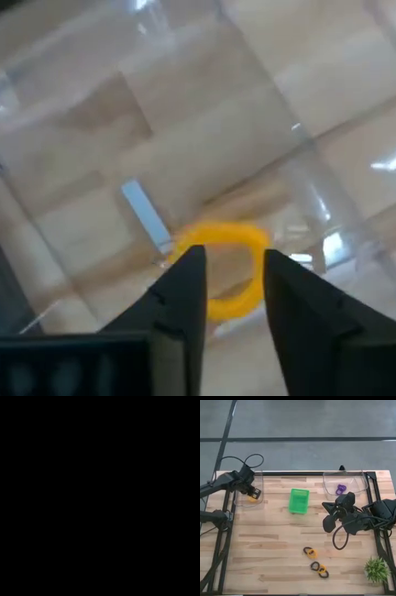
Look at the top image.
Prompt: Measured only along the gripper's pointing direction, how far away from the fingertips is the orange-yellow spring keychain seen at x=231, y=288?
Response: Approx. 6.1 cm.

